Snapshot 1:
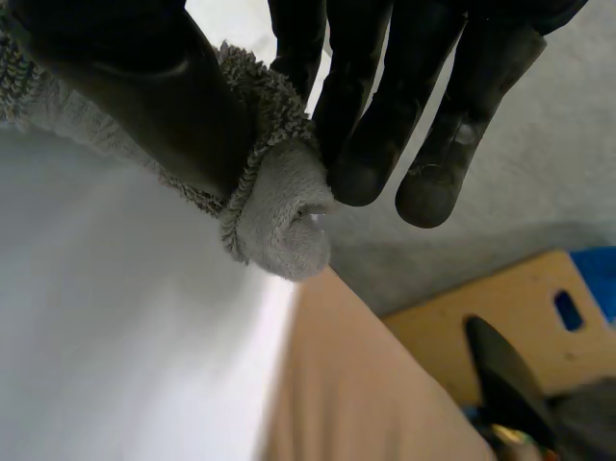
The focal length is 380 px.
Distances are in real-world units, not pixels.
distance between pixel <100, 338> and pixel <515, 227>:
1065 millimeters
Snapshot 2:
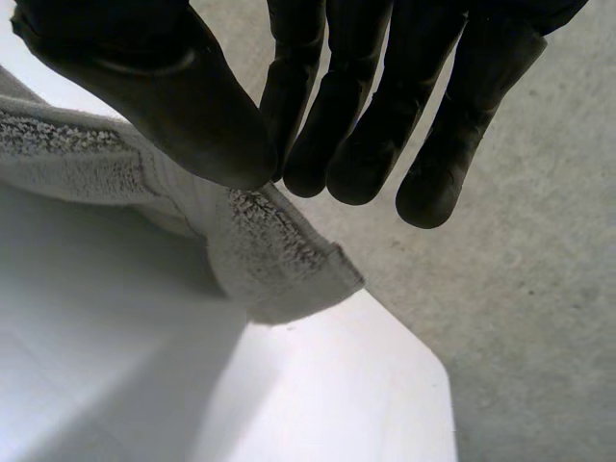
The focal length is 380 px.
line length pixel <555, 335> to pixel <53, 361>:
751 millimeters
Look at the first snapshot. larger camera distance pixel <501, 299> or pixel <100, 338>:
Pixel <501, 299>
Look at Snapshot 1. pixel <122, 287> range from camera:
182 millimeters
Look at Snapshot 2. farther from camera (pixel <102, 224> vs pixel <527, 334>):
Pixel <527, 334>
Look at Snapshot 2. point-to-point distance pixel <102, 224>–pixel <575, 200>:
695 millimeters
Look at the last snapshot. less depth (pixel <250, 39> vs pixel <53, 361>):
Pixel <53, 361>
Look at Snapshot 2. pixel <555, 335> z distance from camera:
671 millimeters
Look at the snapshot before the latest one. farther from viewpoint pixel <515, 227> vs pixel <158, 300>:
Pixel <515, 227>
